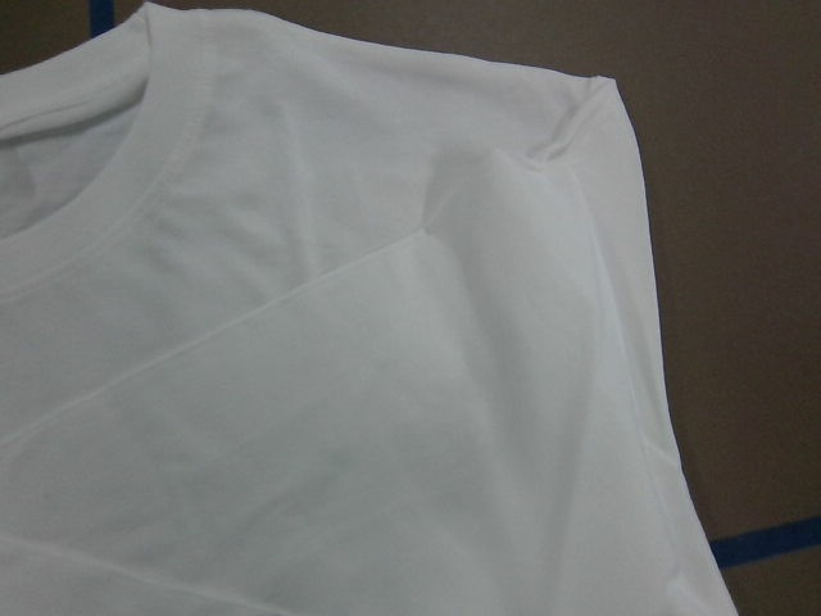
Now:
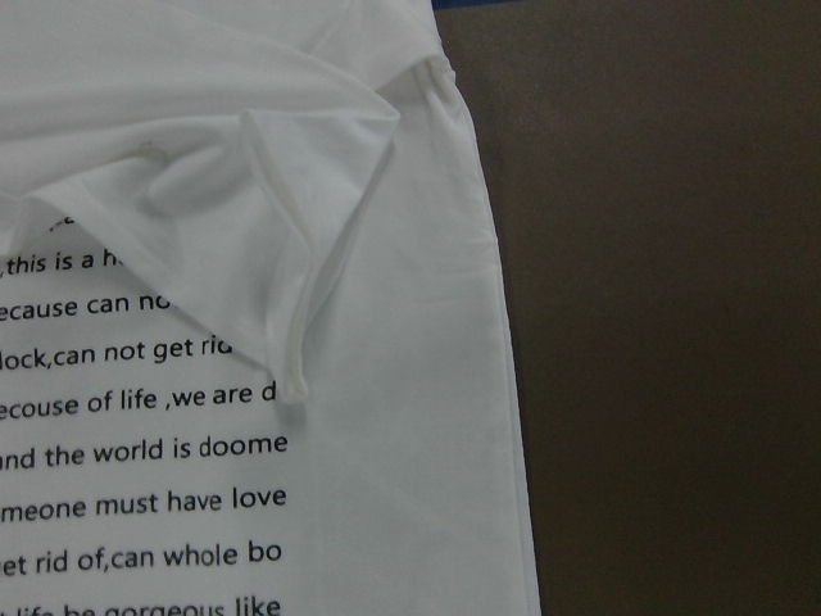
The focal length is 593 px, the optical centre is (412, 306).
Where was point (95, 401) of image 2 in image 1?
out of view
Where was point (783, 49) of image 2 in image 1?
out of view
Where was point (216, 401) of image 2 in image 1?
out of view
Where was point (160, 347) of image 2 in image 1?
out of view
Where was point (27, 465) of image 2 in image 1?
out of view
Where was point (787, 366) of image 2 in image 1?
out of view
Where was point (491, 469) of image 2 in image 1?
out of view
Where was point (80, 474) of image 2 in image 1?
out of view
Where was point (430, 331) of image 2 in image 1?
out of view
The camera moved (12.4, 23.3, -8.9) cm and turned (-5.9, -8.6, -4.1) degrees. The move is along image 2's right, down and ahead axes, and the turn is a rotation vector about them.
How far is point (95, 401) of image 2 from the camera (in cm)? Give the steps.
Match in image 1: out of view, so can't triangulate
Depth ≈ 26.4 cm
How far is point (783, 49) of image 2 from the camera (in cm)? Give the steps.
Match in image 1: out of view, so can't triangulate
Depth ≈ 28.1 cm
